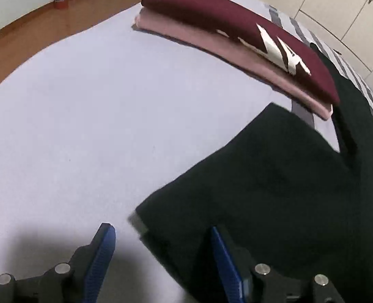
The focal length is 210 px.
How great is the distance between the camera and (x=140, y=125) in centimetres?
17.3

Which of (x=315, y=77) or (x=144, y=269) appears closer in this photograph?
(x=144, y=269)

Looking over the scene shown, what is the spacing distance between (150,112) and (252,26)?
0.642 feet

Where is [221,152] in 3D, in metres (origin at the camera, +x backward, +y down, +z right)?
(-0.171, 0.000, 0.028)

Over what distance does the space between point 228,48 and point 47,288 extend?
291 millimetres

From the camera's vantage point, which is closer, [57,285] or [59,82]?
[57,285]

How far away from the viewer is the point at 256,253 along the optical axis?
127mm

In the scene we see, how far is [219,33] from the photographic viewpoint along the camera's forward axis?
0.240 metres

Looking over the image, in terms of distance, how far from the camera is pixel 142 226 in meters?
0.129

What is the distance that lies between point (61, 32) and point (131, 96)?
4.446ft

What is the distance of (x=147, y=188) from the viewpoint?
0.476 feet

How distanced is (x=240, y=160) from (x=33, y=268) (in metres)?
0.172

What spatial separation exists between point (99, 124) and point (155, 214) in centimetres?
8.8

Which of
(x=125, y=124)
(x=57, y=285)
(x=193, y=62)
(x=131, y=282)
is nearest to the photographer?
(x=57, y=285)

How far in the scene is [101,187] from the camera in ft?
0.443

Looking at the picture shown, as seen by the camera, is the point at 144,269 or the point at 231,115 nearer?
the point at 144,269

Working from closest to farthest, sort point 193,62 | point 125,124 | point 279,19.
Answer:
point 125,124, point 193,62, point 279,19

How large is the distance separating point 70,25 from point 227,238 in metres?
1.591

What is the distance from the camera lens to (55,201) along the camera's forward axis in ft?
0.391

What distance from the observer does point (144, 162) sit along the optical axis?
0.509ft

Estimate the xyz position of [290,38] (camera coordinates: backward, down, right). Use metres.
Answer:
(-0.291, -0.195, 0.178)

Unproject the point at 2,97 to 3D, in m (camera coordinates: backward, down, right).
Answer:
(-0.147, -0.061, -0.179)

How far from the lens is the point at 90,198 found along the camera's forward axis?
5.04 inches
